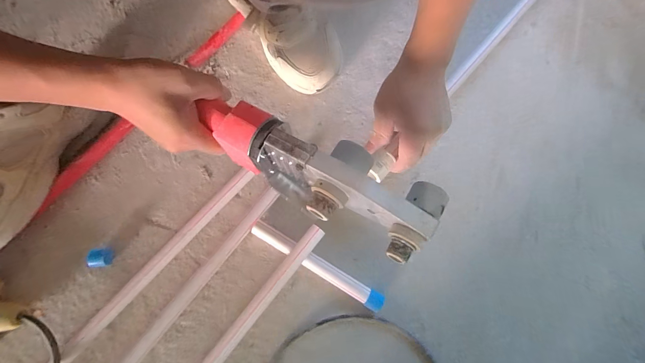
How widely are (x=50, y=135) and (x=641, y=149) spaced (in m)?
0.866

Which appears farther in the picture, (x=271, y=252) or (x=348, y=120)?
(x=348, y=120)

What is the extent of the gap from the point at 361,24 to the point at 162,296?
0.524m

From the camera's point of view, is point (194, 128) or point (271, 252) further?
point (271, 252)

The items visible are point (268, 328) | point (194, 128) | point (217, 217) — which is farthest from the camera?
point (217, 217)

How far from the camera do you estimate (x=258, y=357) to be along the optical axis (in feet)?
1.235

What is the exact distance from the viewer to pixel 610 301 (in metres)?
0.388

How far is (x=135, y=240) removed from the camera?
419 millimetres

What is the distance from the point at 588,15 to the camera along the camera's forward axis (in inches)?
19.99

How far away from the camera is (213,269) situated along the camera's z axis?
0.389 metres

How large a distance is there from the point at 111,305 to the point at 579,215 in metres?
0.662

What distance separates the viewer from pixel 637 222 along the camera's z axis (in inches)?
16.57

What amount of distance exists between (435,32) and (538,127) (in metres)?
0.268

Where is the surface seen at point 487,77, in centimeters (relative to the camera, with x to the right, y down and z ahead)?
(26.5, -16.7, 47.3)

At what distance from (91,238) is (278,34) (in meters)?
0.396

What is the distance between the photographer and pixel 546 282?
1.308ft

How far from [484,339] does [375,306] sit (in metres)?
0.153

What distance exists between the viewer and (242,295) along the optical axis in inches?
15.56

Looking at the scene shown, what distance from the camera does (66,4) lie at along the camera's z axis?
0.524m

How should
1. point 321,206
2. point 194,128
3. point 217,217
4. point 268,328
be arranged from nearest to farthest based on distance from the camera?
point 321,206, point 194,128, point 268,328, point 217,217

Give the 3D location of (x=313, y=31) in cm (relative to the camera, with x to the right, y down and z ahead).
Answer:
(-1.3, -22.1, 43.2)

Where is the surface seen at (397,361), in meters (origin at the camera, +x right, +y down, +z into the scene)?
(0.095, 0.227, 0.370)

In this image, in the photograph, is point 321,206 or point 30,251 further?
point 30,251
